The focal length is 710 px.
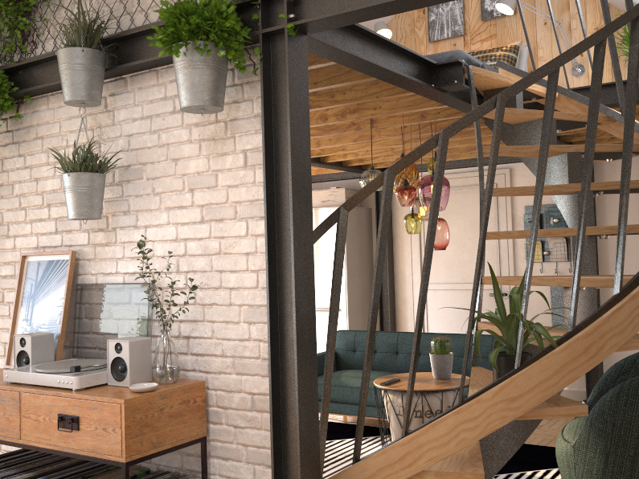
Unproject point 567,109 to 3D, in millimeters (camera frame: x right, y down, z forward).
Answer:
(1578, -828, 4454)

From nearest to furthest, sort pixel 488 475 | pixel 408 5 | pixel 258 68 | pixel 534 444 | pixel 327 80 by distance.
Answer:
pixel 408 5 < pixel 258 68 < pixel 488 475 < pixel 327 80 < pixel 534 444

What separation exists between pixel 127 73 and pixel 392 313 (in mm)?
5067

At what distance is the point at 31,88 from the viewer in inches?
143

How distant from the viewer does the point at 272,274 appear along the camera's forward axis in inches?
110

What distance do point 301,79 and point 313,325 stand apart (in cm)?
96

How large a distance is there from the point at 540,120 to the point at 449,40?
12.5 feet

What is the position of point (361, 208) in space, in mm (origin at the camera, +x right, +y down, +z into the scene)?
(466, -345, 7905)

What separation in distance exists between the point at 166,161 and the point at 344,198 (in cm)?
460

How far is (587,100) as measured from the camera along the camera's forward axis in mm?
4270

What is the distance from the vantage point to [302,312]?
2.73 m

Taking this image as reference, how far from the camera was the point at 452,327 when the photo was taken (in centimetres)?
752

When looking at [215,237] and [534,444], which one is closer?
[215,237]

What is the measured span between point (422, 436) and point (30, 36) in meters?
2.85

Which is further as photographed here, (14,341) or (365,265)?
(365,265)

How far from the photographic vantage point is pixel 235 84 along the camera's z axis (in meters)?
2.99

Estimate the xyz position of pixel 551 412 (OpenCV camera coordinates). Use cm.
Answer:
(86, 64, 260)

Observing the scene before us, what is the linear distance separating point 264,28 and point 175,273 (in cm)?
113

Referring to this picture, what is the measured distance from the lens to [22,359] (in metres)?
3.39

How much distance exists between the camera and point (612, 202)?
21.6ft

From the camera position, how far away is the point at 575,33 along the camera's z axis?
6740mm

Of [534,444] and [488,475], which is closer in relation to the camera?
[488,475]

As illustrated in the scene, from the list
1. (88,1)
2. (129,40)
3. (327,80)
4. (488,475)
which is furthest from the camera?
(327,80)
